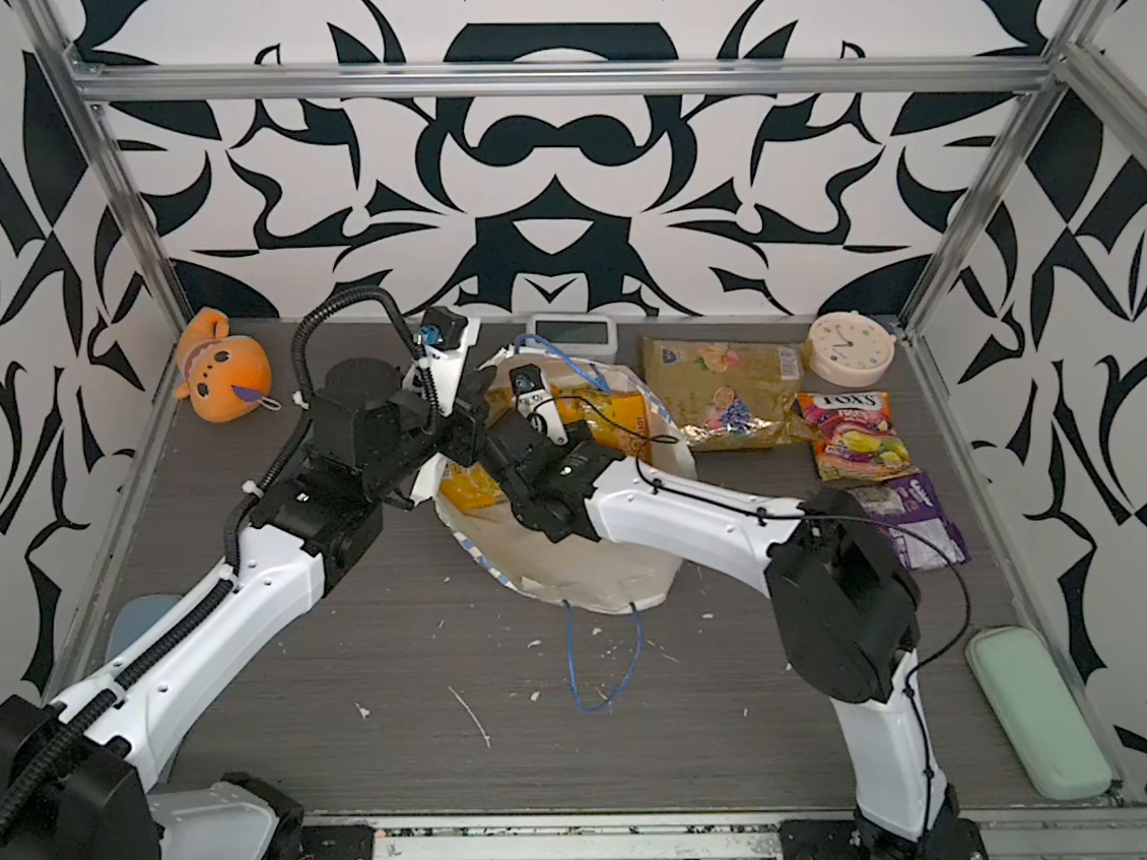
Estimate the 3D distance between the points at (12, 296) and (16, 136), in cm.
19.0
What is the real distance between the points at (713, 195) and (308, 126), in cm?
57.1
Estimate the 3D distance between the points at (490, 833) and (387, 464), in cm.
42.4
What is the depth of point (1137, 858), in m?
0.771
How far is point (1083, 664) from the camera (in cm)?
91.9
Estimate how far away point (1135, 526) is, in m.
0.834
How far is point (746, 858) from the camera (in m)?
0.766
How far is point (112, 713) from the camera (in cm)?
42.9
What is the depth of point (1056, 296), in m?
0.962
